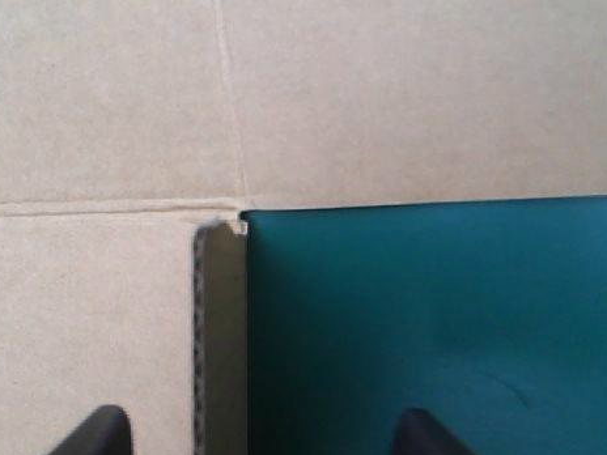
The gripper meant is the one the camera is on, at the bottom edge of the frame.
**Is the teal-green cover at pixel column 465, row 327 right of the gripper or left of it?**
right

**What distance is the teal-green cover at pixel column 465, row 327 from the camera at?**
15.0 centimetres

